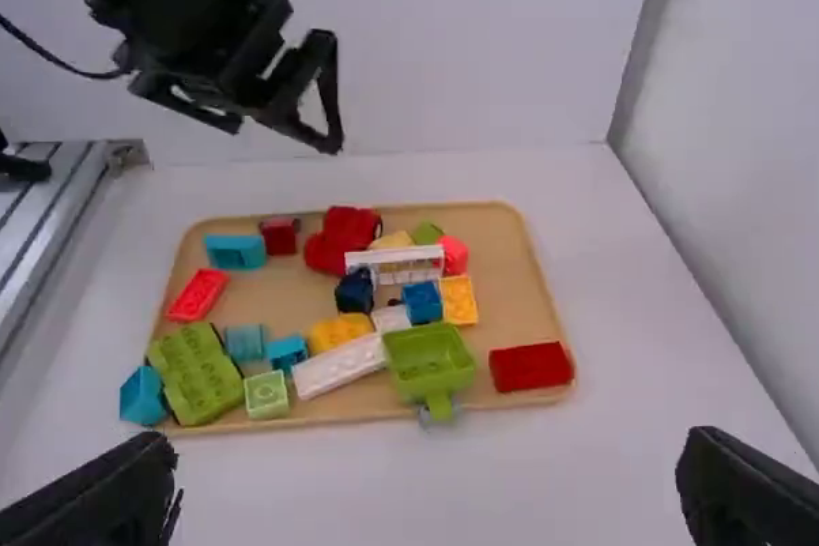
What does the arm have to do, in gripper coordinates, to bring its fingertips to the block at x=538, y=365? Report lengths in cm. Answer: right by 9.3; down by 20.4; forward by 30.2
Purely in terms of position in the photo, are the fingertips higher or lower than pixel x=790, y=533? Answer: higher
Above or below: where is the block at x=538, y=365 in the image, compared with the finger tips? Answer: above
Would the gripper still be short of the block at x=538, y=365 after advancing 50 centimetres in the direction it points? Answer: no
